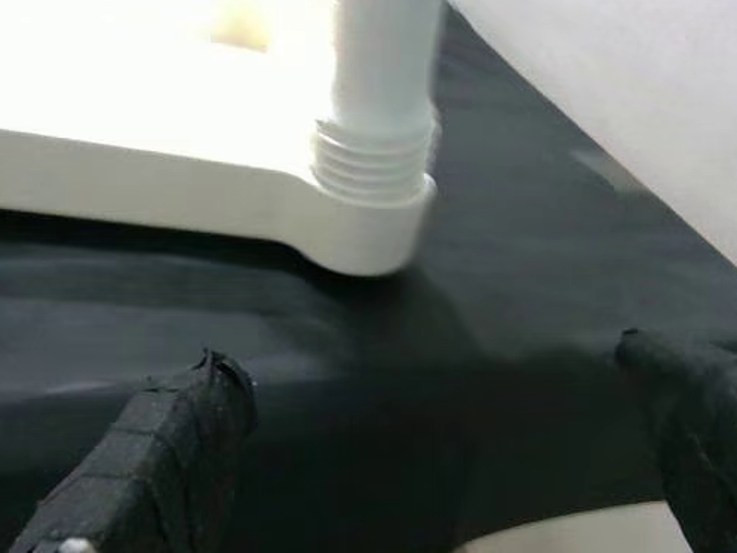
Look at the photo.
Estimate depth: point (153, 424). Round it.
8 cm

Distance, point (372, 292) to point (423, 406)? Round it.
5 cm

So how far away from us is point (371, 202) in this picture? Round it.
22 cm

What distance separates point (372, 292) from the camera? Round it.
23 cm

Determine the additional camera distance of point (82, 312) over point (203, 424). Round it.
10 cm

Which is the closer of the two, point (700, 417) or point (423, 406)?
Point (700, 417)

